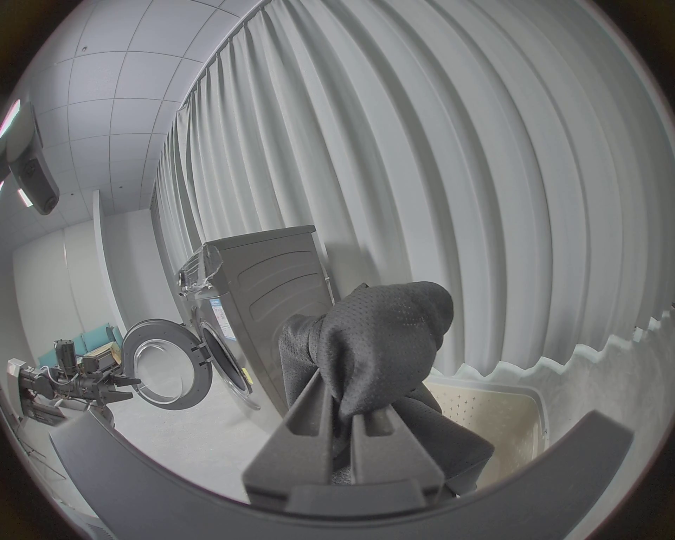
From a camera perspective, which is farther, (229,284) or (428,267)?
(428,267)

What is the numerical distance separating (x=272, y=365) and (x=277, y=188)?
2.754 ft

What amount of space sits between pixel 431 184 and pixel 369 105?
42.9 cm

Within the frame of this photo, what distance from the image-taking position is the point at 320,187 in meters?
0.80

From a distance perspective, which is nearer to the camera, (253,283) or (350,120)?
(253,283)

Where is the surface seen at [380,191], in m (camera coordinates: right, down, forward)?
(0.173, -0.325, 0.715)

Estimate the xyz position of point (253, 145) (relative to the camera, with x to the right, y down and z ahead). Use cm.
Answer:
(-53.6, -77.7, 94.9)

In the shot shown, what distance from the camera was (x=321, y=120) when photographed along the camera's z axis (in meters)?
0.73

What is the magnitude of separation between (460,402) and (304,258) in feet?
2.13

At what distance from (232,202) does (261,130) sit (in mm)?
582

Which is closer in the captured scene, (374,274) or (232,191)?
(374,274)

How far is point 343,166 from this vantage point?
72.2 cm

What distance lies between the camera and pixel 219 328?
0.43 meters

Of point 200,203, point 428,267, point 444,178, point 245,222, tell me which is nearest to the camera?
point 444,178

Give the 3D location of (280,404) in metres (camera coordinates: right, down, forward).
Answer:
(-0.167, 0.384, 0.433)

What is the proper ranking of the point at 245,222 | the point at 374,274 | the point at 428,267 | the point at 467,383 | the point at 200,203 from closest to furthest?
the point at 467,383, the point at 428,267, the point at 374,274, the point at 245,222, the point at 200,203

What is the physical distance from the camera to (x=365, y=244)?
0.80 metres

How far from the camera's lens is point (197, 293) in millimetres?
458

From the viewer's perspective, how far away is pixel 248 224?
1.13 m

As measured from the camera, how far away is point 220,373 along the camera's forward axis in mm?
705

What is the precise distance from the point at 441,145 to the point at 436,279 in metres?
0.50

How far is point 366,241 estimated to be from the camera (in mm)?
778

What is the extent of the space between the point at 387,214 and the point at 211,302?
2.293 feet
